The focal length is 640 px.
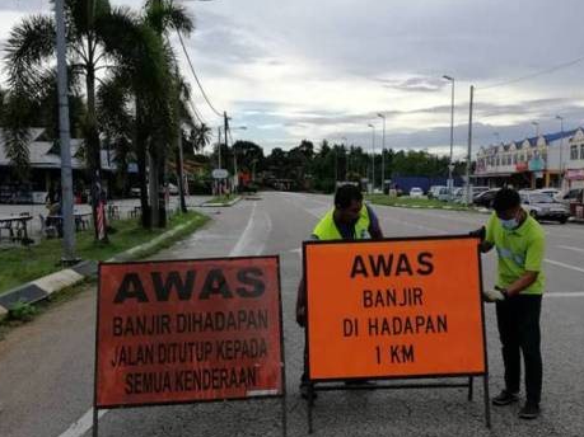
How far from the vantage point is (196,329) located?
178 inches

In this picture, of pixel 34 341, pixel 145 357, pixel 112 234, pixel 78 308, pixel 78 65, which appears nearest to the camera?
pixel 145 357

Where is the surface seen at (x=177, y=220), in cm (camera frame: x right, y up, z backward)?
(-486, -9, -2731)

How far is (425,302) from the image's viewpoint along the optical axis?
181 inches

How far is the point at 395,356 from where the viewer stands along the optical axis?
14.9ft

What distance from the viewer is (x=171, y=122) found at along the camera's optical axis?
709 inches

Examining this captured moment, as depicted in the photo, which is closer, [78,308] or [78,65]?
[78,308]

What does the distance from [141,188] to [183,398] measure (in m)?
18.0

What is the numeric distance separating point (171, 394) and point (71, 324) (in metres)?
4.09

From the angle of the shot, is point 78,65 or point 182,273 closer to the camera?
point 182,273

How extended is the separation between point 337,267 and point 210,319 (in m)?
0.98

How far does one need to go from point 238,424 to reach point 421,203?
51388 millimetres

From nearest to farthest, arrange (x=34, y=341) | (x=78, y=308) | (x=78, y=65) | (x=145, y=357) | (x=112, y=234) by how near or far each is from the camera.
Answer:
(x=145, y=357) < (x=34, y=341) < (x=78, y=308) < (x=78, y=65) < (x=112, y=234)

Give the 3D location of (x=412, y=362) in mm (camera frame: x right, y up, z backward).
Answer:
(873, -1043, -4528)

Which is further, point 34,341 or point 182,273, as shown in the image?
point 34,341

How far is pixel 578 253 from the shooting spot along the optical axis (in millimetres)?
14905

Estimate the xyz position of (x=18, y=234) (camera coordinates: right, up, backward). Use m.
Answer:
(-7.32, -0.44, -17.39)

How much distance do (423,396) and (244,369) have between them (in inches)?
59.7

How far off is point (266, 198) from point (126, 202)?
24160 millimetres

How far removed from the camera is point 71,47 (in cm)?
1625

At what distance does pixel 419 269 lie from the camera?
4.62 m

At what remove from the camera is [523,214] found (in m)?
4.68

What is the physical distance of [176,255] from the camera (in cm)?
1509
